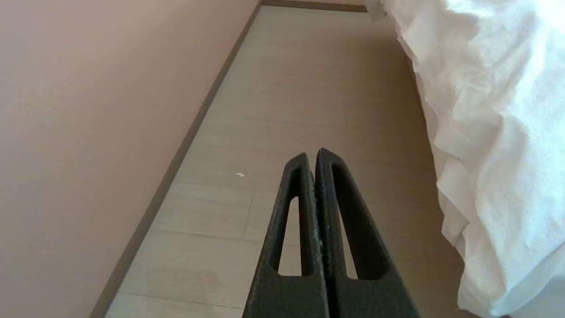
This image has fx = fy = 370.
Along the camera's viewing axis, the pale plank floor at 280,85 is 1536 mm out.
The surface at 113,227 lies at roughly 815 mm from the camera.
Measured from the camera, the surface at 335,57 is 1740 mm away.
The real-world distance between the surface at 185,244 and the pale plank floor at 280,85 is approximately 823 mm.
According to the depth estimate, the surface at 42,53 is 568 mm from the camera.
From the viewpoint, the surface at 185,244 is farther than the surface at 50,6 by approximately 374 mm.
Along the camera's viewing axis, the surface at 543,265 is 378 mm out.
